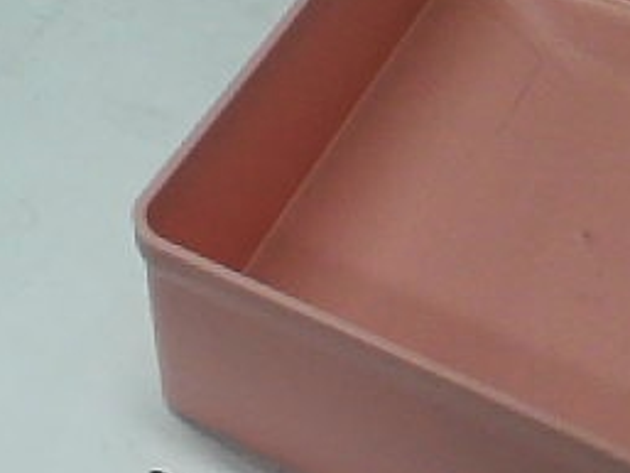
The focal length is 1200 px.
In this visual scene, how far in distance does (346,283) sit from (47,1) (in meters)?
0.206

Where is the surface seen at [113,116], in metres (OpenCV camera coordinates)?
(-0.086, -0.052, 0.516)

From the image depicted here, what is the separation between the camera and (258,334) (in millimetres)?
353

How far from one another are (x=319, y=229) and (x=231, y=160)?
8.6 centimetres

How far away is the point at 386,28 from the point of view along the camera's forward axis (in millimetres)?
526

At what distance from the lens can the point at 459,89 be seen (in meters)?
0.544

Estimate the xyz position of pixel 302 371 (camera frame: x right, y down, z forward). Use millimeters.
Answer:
(-3, 40, 357)

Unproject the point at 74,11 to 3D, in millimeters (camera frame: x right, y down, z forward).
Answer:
(-110, -103, 555)

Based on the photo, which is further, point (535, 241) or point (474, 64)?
point (474, 64)

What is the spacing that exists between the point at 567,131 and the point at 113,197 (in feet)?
0.633

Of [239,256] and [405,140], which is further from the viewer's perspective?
[405,140]

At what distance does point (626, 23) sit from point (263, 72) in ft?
0.797

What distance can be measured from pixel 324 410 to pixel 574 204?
0.183m

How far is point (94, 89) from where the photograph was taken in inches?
20.66

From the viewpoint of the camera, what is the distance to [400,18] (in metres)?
0.543

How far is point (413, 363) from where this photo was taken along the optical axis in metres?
0.329

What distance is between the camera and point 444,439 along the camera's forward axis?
351 mm

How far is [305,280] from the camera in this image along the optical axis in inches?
18.36

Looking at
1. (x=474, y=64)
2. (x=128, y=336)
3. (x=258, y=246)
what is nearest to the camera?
(x=128, y=336)

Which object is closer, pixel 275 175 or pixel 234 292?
pixel 234 292

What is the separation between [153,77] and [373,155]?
104 mm

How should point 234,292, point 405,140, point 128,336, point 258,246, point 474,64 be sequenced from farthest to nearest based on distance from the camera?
point 474,64 → point 405,140 → point 258,246 → point 128,336 → point 234,292

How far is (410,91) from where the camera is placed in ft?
1.769
